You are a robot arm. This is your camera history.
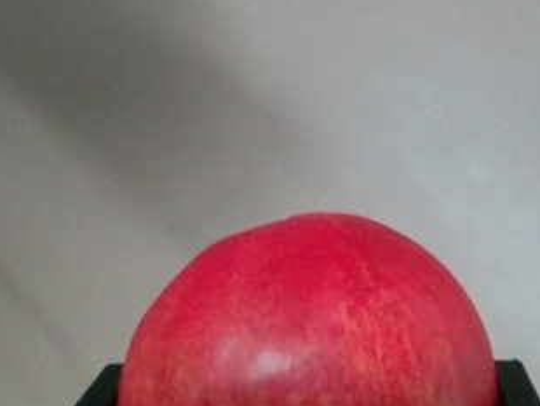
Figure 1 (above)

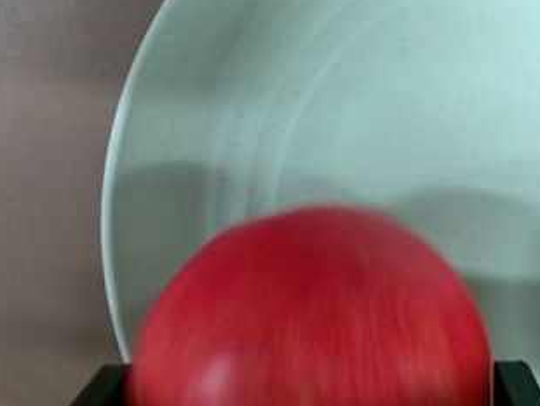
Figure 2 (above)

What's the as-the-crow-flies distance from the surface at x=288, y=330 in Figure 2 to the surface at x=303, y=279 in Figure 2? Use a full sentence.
The 3D distance between the surface at x=288, y=330 in Figure 2 and the surface at x=303, y=279 in Figure 2 comes to 0.4 in.
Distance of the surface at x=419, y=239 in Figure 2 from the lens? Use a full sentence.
The estimated depth of the surface at x=419, y=239 in Figure 2 from the camera is 6.1 in.
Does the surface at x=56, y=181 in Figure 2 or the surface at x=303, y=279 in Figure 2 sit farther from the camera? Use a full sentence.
Of the pair the surface at x=56, y=181 in Figure 2 and the surface at x=303, y=279 in Figure 2, the one farther out is the surface at x=56, y=181 in Figure 2.
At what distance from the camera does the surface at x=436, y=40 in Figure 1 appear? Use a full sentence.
Measured from the camera, the surface at x=436, y=40 in Figure 1 is 12.1 in away.
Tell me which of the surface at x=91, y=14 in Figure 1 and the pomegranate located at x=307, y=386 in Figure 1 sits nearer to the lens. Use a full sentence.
In the comparison between the surface at x=91, y=14 in Figure 1 and the pomegranate located at x=307, y=386 in Figure 1, the closer to the camera is the pomegranate located at x=307, y=386 in Figure 1.
